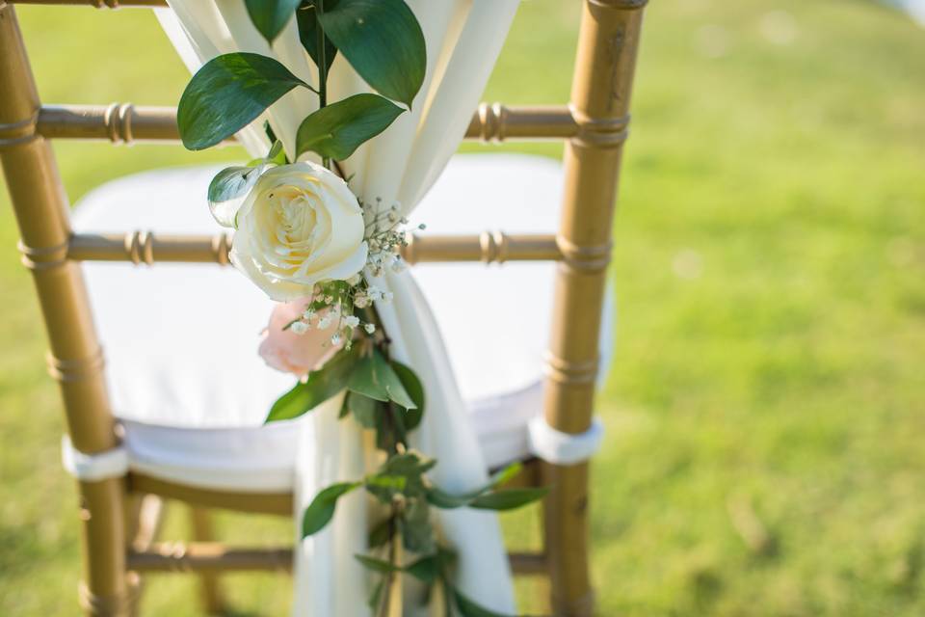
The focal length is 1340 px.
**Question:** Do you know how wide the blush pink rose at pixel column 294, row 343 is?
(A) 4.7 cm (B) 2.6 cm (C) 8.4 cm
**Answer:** A

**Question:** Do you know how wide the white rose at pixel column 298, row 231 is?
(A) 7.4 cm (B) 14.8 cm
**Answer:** A

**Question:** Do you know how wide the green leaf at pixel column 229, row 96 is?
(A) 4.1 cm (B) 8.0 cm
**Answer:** A

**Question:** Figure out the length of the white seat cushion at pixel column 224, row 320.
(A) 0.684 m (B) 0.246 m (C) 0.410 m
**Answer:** C

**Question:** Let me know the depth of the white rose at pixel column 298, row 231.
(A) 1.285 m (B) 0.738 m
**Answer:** B

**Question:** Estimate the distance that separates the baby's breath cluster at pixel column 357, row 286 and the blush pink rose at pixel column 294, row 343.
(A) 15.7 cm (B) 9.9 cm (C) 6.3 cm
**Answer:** C

